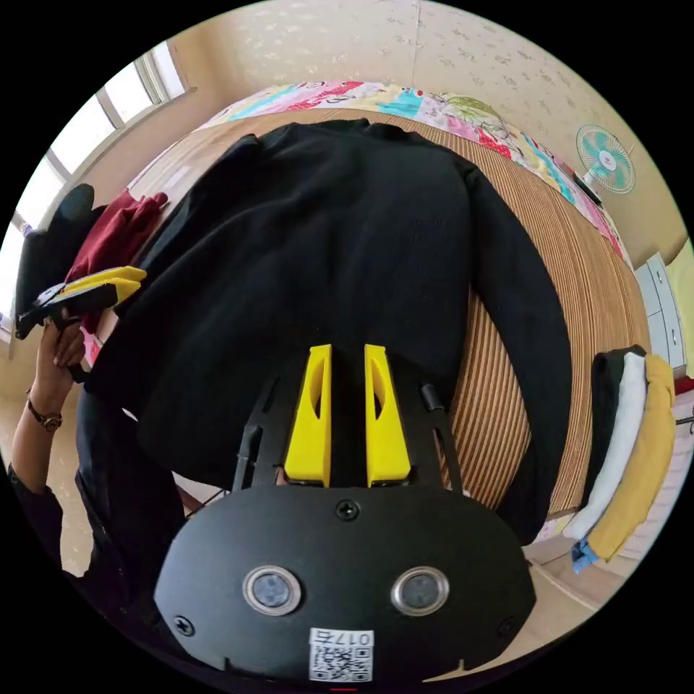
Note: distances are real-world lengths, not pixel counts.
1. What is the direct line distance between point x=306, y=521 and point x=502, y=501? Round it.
23 cm
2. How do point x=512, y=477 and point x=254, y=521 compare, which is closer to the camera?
point x=254, y=521
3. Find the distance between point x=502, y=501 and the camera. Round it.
14 cm
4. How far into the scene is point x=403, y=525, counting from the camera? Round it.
4 cm
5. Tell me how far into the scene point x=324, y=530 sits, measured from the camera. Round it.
4 cm
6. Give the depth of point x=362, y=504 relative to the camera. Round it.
4 cm
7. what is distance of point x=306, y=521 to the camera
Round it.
4 cm
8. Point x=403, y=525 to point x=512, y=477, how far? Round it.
21 cm
